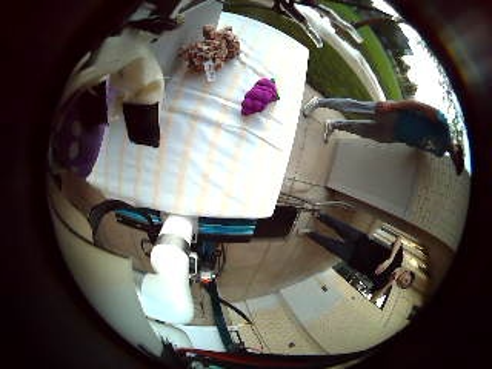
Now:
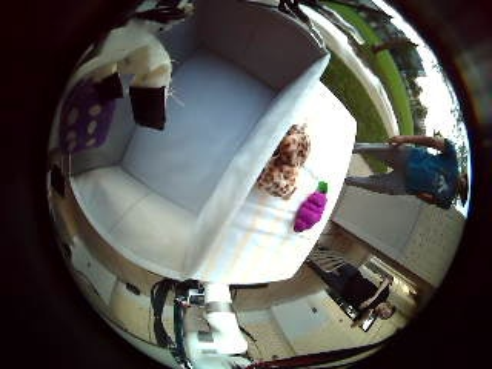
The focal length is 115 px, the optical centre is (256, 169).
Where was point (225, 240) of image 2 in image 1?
[171, 132]
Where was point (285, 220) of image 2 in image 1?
[234, 110]
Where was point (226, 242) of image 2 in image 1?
[172, 134]
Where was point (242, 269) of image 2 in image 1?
[195, 183]
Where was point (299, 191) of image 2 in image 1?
[243, 83]
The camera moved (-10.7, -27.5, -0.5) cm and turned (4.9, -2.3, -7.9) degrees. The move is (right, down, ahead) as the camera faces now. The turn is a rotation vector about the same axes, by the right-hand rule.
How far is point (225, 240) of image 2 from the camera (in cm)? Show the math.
In image 1: (171, 132)
Lens distortion: too large to triangulate
Depth by eye ≈ 25.5 cm
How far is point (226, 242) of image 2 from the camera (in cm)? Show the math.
In image 1: (172, 134)
Lens distortion: too large to triangulate
Depth by eye ≈ 25.7 cm
